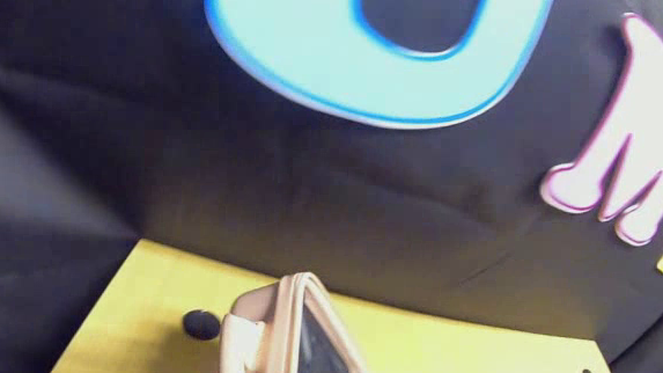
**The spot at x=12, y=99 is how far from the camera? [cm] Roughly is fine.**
~23 cm.

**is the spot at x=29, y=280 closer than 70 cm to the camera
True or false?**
True.

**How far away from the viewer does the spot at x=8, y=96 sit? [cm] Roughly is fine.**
~23 cm.

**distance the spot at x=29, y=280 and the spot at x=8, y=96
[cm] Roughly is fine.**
~27 cm.

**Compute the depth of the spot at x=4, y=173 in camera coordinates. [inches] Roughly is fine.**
~11 in.

